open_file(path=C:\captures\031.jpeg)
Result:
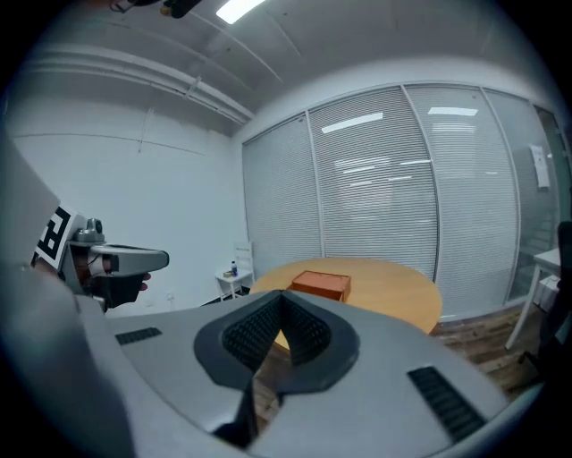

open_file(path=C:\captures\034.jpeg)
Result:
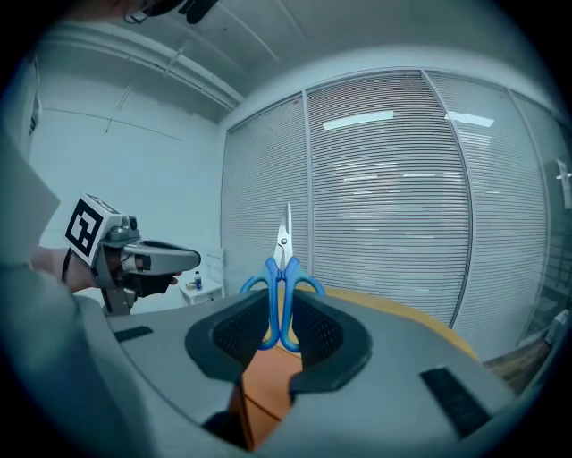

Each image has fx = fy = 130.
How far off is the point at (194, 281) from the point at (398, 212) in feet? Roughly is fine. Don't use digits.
seven feet
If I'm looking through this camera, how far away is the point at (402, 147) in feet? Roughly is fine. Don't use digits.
two feet
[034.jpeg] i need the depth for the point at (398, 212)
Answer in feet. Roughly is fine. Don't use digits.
two feet
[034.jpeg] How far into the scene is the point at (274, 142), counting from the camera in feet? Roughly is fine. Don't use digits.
four feet
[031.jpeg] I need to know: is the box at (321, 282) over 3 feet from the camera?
nope
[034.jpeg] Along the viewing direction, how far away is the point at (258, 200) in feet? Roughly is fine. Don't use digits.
four feet
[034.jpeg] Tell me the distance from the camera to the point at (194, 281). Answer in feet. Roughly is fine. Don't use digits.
five feet
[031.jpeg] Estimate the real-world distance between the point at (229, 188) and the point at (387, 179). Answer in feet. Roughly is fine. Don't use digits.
seven feet
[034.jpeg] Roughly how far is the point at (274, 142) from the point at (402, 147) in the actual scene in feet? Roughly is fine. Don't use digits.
three feet
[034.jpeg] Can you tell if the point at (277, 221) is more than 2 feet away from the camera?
yep
